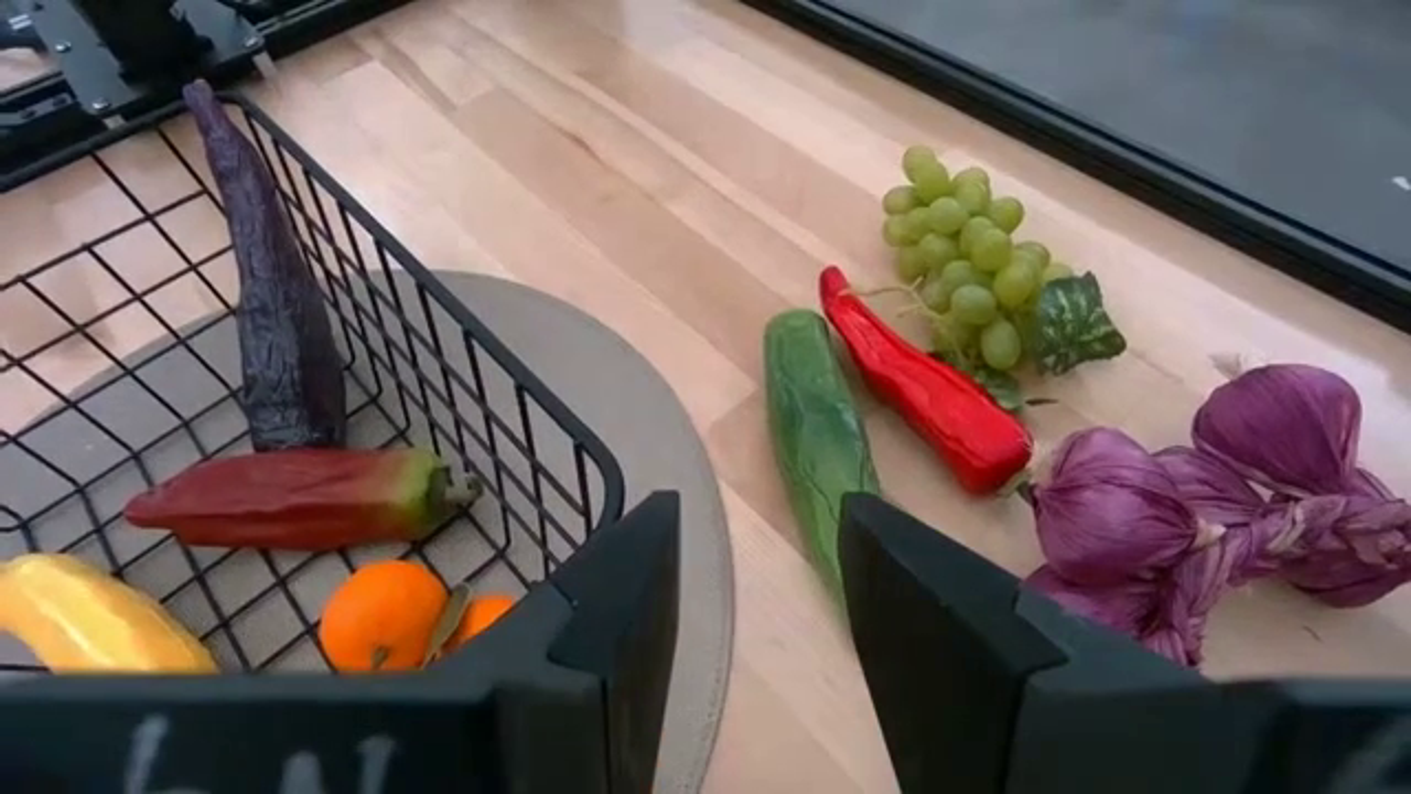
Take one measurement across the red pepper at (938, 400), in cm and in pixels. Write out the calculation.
Real span ≈ 12.0 cm
Endpoints: (821, 283), (1013, 475)
Apparent span = √((1013 − 821)² + (475 − 283)²) = 272 px
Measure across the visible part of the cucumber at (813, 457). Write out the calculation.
Real span ≈ 3.8 cm
Endpoints: (778, 466), (868, 444)
Apparent span = √((868 − 778)² + (466 − 444)²) = 93 px
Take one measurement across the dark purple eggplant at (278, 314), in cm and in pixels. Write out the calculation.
Real span ≈ 13.3 cm
Endpoints: (245, 138), (304, 445)
Apparent span = √((304 − 245)² + (445 − 138)²) = 313 px
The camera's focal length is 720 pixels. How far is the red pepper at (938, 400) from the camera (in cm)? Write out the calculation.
Depth = focal length × real span ÷ apparent span = 720 × 12.0 ÷ 272 = 31.8 cm
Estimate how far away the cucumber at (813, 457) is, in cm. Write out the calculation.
Depth = focal length × real span ÷ apparent span = 720 × 3.8 ÷ 93 = 29.4 cm
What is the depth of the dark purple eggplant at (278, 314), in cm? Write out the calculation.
Depth = focal length × real span ÷ apparent span = 720 × 13.3 ÷ 313 = 30.6 cm
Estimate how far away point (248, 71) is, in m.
0.534
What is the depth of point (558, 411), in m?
0.195
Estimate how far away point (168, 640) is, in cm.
25.1
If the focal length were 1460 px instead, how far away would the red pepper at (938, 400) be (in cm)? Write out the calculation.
Depth = focal length × real span ÷ apparent span = 1460 × 12.0 ÷ 272 = 64.4 cm
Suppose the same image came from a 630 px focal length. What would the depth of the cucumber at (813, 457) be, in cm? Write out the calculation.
Depth = focal length × real span ÷ apparent span = 630 × 3.8 ÷ 93 = 25.7 cm
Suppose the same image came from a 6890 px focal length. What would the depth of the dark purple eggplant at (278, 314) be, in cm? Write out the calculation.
Depth = focal length × real span ÷ apparent span = 6890 × 13.3 ÷ 313 = 292.8 cm
